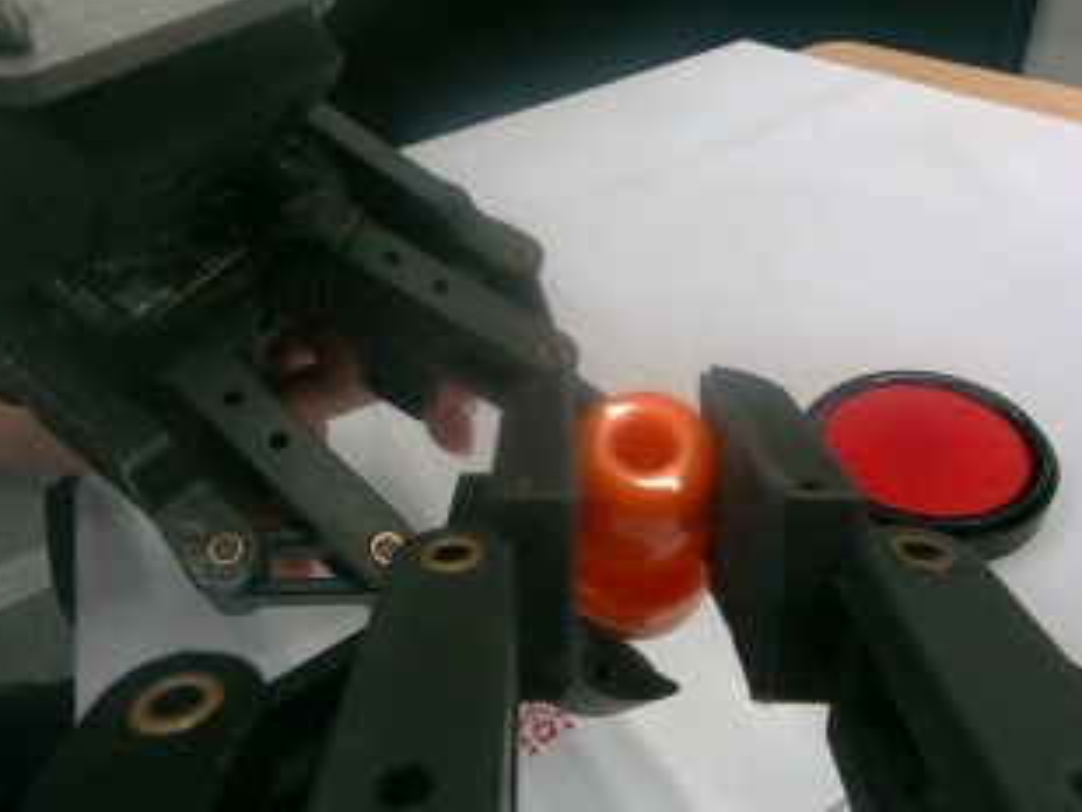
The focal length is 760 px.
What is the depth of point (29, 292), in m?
0.107
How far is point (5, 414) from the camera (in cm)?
14.3
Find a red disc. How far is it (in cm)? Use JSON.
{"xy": [933, 453], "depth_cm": 21.3}
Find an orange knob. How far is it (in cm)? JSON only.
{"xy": [649, 460], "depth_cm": 9.4}
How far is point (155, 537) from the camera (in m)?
0.248
